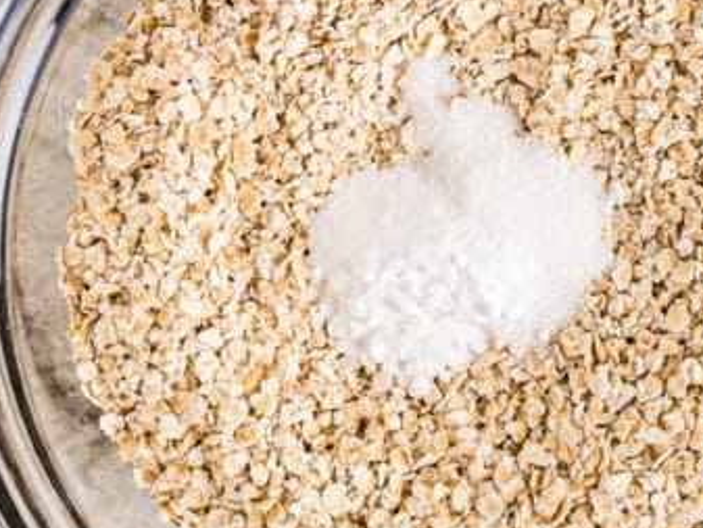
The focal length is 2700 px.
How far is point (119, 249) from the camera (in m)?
0.598
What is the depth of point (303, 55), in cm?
59.8
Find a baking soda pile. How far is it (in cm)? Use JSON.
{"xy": [457, 241], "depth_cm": 58.8}
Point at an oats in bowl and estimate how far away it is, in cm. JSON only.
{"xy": [645, 345], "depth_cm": 59.8}
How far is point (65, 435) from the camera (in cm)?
63.3
